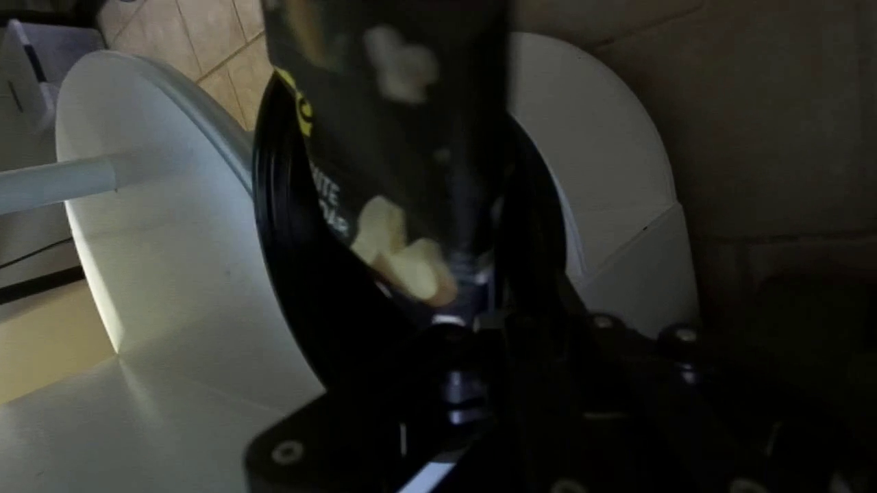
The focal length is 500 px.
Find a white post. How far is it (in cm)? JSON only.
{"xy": [50, 183], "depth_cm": 41.4}
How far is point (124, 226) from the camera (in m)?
0.466
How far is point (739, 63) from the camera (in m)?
0.656
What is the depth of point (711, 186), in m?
0.723
